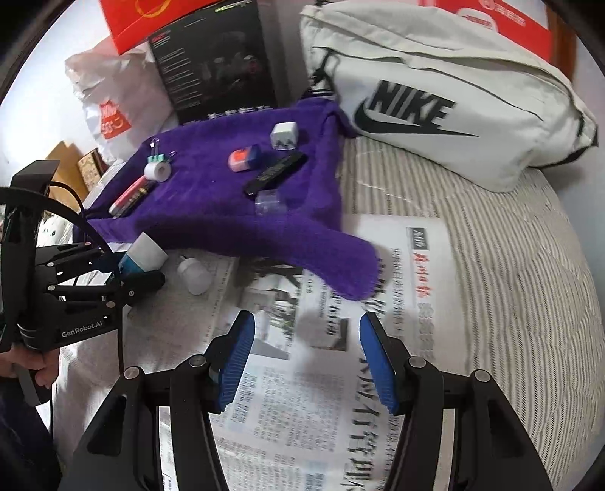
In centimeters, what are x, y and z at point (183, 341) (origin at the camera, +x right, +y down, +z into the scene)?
(-9.4, 6.4, 15.1)

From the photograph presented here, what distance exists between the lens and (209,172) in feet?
0.85

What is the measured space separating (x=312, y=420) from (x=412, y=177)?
23.9 centimetres

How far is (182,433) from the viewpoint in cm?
4.1

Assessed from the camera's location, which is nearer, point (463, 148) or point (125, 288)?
point (125, 288)

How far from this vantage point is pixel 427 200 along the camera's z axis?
0.661 feet

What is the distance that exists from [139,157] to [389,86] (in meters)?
0.39

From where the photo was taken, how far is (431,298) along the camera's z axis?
0.478 ft

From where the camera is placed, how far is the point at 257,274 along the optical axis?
7.00 inches

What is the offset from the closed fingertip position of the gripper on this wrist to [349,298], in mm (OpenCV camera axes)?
(28, -9, 25)

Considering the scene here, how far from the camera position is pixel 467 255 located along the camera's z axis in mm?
165

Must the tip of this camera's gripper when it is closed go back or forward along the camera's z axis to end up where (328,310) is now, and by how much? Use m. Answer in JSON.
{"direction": "forward", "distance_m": 0.026}

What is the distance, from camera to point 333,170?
19.7 centimetres

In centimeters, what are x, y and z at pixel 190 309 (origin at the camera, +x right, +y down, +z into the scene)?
(-9.4, 4.2, 16.7)

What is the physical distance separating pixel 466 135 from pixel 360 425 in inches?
10.41

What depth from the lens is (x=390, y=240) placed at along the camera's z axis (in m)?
0.17

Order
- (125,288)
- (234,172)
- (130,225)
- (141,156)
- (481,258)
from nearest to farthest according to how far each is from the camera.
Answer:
(125,288), (481,258), (130,225), (234,172), (141,156)

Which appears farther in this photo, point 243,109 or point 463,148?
point 243,109

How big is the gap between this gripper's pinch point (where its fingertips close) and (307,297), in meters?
0.03

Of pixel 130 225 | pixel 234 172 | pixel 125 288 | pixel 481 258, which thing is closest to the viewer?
pixel 125 288

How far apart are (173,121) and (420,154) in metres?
0.46

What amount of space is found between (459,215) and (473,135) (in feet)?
0.29

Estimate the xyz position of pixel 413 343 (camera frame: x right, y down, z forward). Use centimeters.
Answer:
(6.9, 5.6, 13.3)

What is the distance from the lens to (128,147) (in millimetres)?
332

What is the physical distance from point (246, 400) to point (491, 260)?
0.22m

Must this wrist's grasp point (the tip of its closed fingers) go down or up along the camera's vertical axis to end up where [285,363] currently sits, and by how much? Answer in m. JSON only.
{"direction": "down", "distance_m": 0.032}

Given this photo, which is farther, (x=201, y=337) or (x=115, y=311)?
(x=201, y=337)
